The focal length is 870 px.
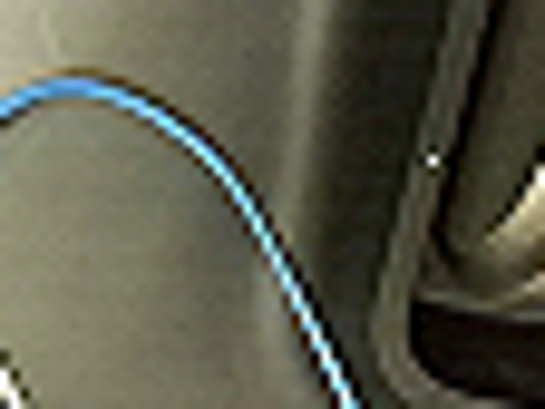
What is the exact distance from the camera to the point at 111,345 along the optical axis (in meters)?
0.277

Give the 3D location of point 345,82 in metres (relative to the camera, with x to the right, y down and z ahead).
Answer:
(0.022, -0.037, 0.267)

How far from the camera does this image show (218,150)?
0.889 feet

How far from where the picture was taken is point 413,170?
246 millimetres

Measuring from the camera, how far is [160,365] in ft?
0.921

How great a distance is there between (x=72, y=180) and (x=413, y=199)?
100mm

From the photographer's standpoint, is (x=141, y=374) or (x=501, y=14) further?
(x=141, y=374)

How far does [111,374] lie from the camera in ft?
0.915

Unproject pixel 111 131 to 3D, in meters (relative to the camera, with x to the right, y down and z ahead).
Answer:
(-0.047, -0.021, 0.262)

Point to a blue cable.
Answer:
(24, 102)

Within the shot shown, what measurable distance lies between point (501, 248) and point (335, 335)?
0.253 feet

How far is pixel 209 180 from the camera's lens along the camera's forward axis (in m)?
0.270

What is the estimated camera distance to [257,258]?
0.278 meters

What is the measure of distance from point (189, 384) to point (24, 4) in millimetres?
126

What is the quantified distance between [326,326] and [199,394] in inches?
1.86

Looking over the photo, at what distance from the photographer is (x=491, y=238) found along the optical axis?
22.6 centimetres
